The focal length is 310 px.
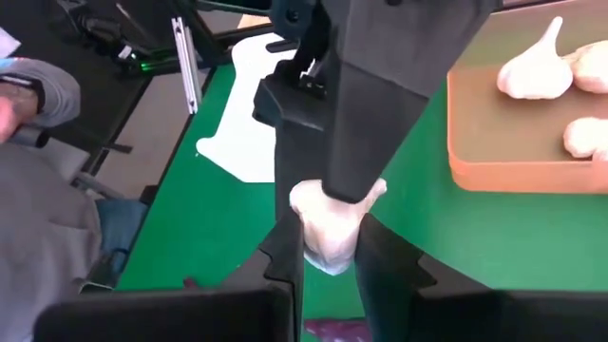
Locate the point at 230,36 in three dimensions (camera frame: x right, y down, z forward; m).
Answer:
(-0.140, -0.252, 0.570)

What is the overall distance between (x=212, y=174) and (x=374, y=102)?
1.278 ft

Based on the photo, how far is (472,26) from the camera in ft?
0.263

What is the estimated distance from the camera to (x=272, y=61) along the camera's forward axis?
433mm

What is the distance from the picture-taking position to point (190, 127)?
1.689 feet

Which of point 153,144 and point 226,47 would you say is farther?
point 153,144

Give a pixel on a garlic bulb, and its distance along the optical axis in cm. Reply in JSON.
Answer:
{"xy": [327, 226], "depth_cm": 9.6}

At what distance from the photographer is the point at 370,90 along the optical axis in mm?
85

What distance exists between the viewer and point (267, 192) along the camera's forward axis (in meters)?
0.394

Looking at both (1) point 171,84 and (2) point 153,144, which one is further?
(1) point 171,84

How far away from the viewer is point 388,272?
2.97 inches

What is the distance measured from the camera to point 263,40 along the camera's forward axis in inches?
17.33

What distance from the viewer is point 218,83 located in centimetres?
55.1

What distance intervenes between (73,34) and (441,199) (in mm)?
808

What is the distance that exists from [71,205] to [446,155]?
1.605 feet

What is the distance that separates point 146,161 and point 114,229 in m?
1.538

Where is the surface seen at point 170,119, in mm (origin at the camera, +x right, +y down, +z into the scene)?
(-861, -335, 1951)

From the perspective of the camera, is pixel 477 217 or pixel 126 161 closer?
pixel 477 217
